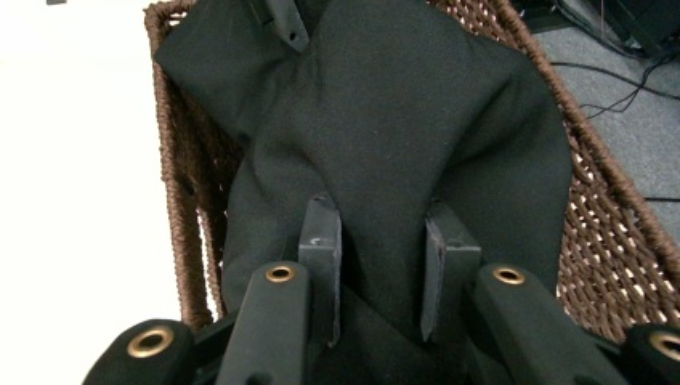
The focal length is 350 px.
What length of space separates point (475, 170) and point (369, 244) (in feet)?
0.14

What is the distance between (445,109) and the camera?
0.08m

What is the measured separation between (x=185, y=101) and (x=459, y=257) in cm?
24.3

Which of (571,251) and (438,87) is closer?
(438,87)

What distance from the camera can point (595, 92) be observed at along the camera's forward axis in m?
1.24

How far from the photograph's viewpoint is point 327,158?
0.295ft

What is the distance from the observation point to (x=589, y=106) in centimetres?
121.2

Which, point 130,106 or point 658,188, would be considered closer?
point 130,106

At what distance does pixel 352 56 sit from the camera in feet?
0.29

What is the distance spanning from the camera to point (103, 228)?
12.29 inches

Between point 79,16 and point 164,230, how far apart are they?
12.36 inches

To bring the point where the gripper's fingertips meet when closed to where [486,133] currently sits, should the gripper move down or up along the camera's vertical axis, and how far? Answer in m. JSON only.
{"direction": "up", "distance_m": 0.022}

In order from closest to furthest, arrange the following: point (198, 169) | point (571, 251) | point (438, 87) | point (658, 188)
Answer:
point (438, 87) → point (198, 169) → point (571, 251) → point (658, 188)

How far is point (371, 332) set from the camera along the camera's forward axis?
8.4 cm

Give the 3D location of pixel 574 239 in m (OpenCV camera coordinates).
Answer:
(0.173, 0.035, 0.255)

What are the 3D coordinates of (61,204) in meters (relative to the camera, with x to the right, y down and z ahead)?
(-0.257, 0.011, 0.320)

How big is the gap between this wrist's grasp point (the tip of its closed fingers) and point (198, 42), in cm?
13.9

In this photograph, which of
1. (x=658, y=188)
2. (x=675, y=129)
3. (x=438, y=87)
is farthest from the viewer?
(x=675, y=129)

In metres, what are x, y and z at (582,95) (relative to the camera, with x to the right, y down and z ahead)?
(0.869, -0.346, 1.235)

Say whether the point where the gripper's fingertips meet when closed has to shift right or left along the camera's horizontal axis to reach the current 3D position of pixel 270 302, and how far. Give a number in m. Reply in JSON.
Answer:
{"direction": "left", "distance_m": 0.021}

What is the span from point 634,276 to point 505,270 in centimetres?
21.1

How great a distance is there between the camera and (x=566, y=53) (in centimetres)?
131.8

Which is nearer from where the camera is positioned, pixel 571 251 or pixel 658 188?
pixel 571 251

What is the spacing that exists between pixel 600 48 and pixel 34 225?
1740mm

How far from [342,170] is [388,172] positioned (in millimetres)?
12

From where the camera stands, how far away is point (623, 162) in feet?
3.67

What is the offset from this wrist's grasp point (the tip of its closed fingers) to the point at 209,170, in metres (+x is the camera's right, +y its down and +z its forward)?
(-0.112, -0.024, 0.163)
